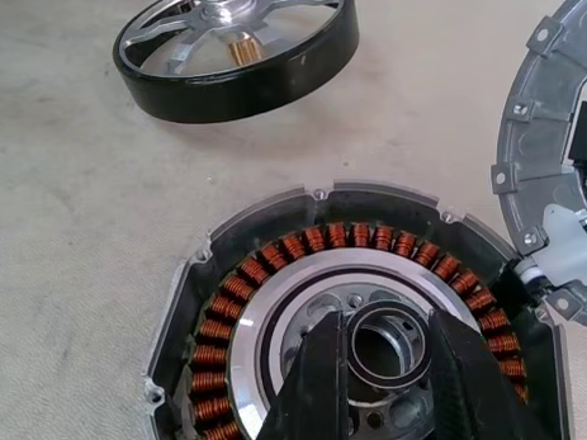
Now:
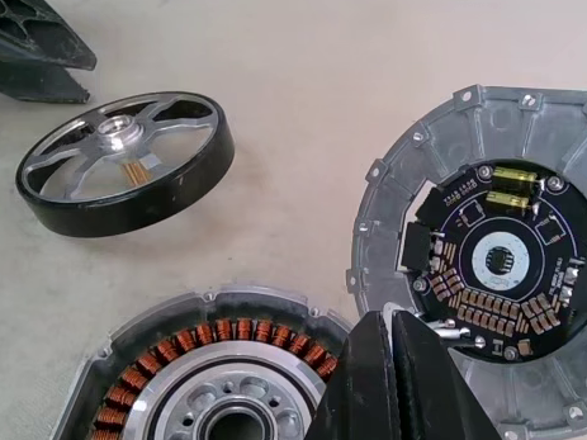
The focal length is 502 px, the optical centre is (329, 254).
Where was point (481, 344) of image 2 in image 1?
out of view
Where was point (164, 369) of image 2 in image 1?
[271, 278]
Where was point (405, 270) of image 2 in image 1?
[573, 164]
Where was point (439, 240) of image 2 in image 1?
out of view
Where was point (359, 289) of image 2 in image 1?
[508, 189]
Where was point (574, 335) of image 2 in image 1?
out of view
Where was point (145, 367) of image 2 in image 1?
[249, 274]
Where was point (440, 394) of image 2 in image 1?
on the gripper
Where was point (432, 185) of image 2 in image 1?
out of view
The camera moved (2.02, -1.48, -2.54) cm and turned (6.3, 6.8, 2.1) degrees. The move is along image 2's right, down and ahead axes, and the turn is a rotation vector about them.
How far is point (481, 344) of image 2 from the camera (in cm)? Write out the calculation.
In image 1: out of view, so can't triangulate
Depth by eye ≈ 13.6 cm
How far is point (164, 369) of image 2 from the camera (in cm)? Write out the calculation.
In image 1: (271, 278)
Lens distortion: small
Corrected for the turn = (271, 278) rotated by (-6.3, -6.8, -2.1) degrees = (210, 338)
Disparity in x = 210 - 164 = 46 px
Pixels from centre = 210 - 329 = -119 px
Depth = (focal length × move right - pixels from centre × move ahead) / disparity = (502 × 2.02 - (-119) × (-2.54)) / 46 = (1014.04 - 302.26) / 46 = 711.78 / 46 = 15.5 cm
